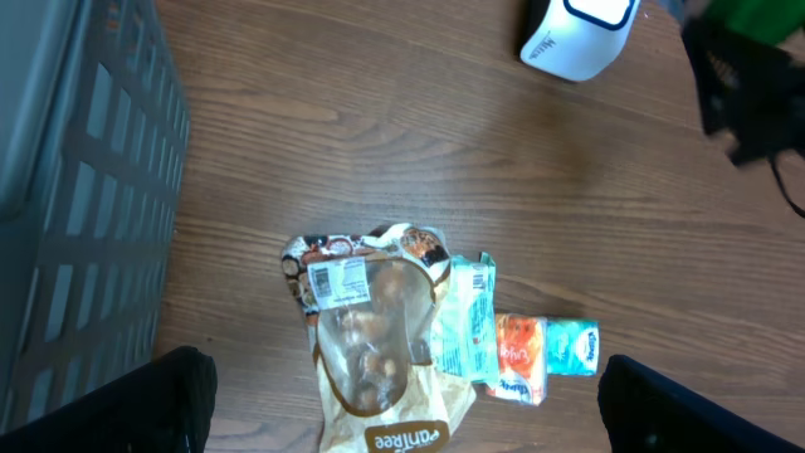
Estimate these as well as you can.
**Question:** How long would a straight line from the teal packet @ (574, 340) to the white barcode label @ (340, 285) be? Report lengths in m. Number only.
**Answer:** 0.237

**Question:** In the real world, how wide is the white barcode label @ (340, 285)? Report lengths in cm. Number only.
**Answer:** 4.8

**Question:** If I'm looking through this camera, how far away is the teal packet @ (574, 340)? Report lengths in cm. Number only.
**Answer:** 40.0

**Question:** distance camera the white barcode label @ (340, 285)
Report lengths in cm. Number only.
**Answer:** 33.7

